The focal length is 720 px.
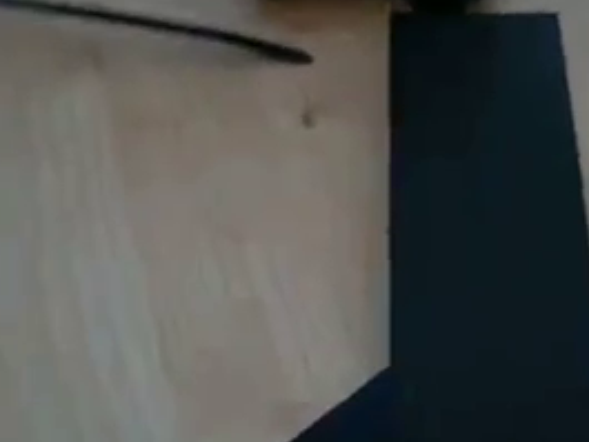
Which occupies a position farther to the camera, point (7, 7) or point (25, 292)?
point (7, 7)

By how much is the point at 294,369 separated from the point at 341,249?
3.5 cm

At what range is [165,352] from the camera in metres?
0.184

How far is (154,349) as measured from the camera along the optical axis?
185 mm

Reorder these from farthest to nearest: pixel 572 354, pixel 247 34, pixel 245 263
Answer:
pixel 247 34
pixel 245 263
pixel 572 354

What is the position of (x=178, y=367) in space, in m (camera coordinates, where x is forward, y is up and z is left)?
(0.182, -0.036, 0.027)

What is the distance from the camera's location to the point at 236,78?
0.750 ft

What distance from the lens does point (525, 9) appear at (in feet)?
0.750

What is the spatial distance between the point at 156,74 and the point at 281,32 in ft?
0.130

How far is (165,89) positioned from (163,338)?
8.0cm

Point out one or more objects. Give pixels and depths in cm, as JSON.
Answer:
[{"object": "strip", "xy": [478, 203], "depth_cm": 18.7}]

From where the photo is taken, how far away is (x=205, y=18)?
0.243 metres

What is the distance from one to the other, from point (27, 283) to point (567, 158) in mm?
145

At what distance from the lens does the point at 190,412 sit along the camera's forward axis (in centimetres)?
17.5

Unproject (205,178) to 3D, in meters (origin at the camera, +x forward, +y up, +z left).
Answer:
(0.211, 0.011, 0.023)

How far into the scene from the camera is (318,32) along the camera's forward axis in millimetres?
234

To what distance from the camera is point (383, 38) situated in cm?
23.0

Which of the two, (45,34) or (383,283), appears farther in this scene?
(45,34)
